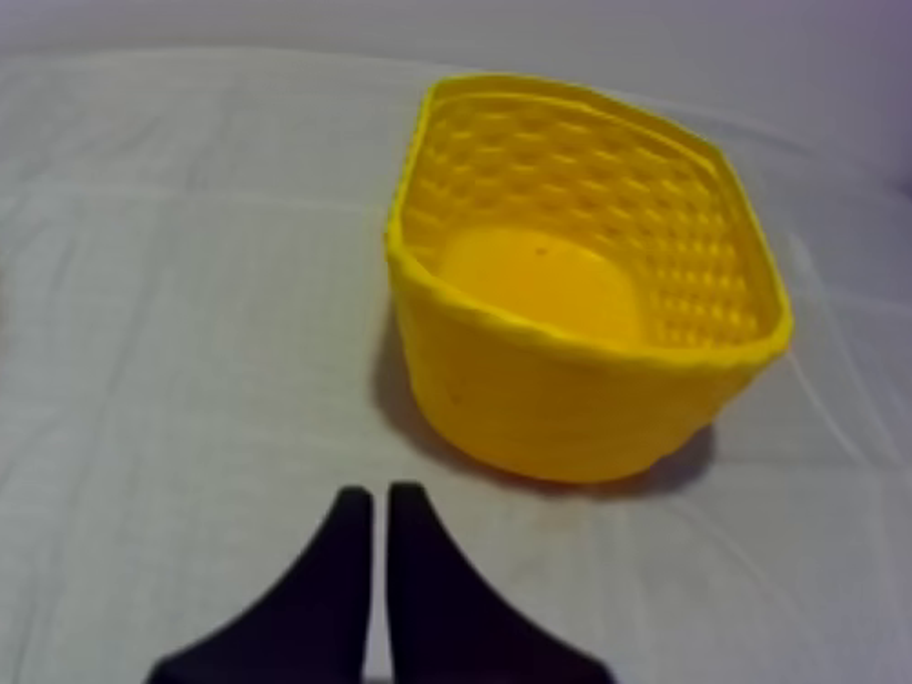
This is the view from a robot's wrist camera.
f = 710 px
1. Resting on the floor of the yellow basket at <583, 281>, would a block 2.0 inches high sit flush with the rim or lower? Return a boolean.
true
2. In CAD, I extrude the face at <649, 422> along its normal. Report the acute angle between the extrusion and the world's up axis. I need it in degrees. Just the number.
82
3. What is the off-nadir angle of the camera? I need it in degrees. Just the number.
46
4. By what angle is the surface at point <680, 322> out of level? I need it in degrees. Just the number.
73
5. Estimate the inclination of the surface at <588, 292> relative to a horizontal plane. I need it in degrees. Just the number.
0
